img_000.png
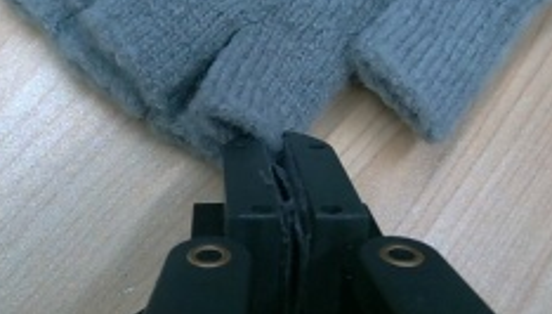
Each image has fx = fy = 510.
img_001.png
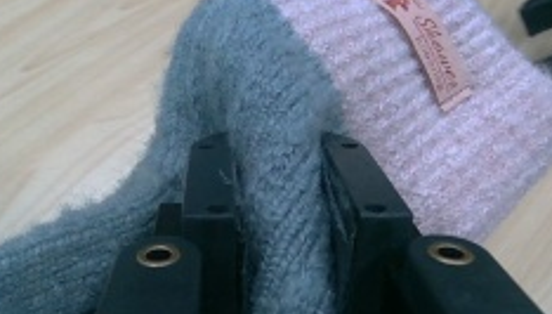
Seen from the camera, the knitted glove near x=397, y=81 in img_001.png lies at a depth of 11.6 cm.
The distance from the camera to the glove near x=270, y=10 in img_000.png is 11.3 cm.
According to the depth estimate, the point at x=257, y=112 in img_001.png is 9.9 cm from the camera.
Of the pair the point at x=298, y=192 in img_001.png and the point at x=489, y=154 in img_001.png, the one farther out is the point at x=489, y=154 in img_001.png.
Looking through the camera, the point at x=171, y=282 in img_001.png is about 6.6 cm away.
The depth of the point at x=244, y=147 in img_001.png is 10.0 cm.
